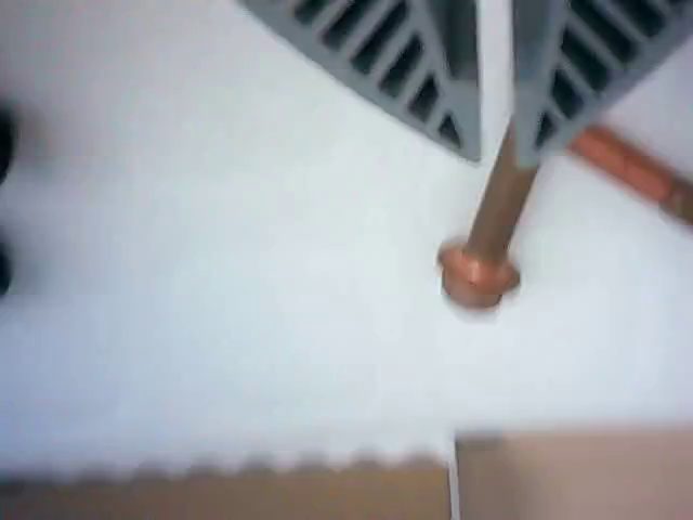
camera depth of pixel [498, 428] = 21 cm
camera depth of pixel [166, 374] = 21 cm
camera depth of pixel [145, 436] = 19 cm
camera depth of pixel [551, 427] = 21 cm
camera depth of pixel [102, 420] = 20 cm
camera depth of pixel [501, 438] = 20 cm
